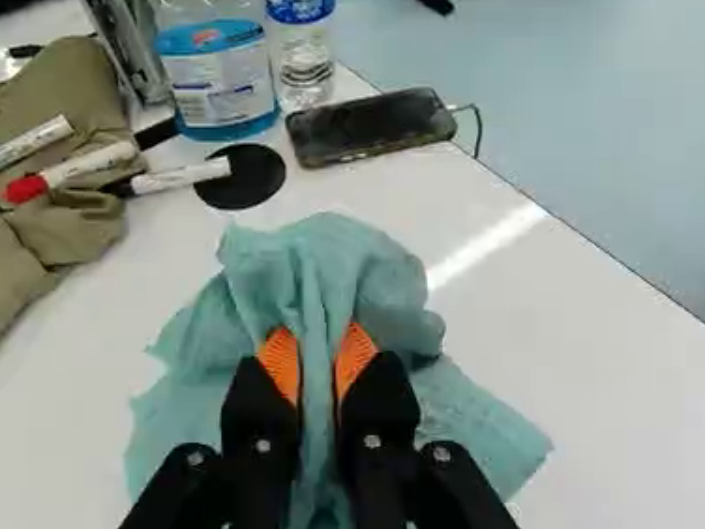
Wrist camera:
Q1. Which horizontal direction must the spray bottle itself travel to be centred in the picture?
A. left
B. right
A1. B.

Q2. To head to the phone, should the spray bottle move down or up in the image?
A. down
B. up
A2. A.

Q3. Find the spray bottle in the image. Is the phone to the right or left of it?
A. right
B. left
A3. A.

